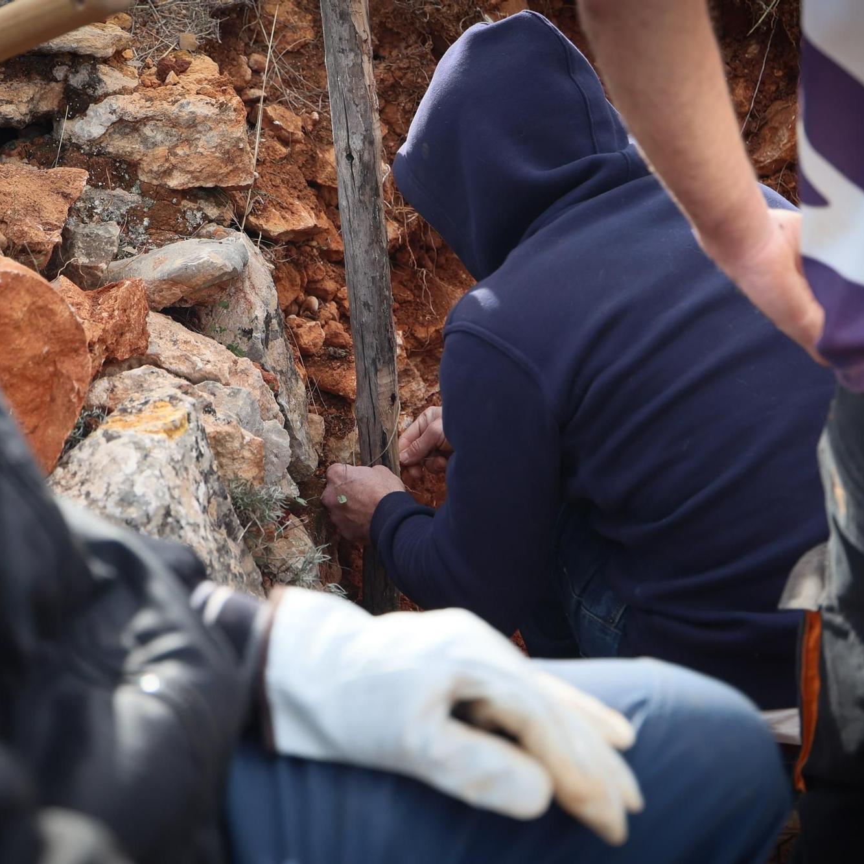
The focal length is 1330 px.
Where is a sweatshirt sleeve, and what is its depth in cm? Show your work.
Location: (483, 493)
Opposite edges: (465, 607), (501, 348)
Size in pixels = √((501 − 465)² + (607 − 348)²) = 261 px
Real size ≈ 29.2 cm
Depth = focal length × real size / size in pixels = 1330 × 29.2 / 261 = 148.8 cm
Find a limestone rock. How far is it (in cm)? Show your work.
Location: (265, 344)
Opposite edges: (231, 235), (312, 471)
Size in pixels = √((312 − 231)² + (471 − 235)²) = 250 px
Real size ≈ 38.3 cm
Depth = focal length × real size / size in pixels = 1330 × 38.3 / 250 = 203.8 cm
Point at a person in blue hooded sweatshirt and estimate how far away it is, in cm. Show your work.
Location: (594, 391)
Opposite edges: (475, 28), (765, 707)
Size in pixels = √((765 − 475)² + (707 − 28)²) = 738 px
Real size ≈ 80.2 cm
Depth = focal length × real size / size in pixels = 1330 × 80.2 / 738 = 144.5 cm
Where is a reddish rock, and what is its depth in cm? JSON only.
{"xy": [30, 352], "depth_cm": 146.4}
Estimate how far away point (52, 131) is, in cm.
206.0
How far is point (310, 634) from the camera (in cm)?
94.1
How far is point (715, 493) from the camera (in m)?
1.357
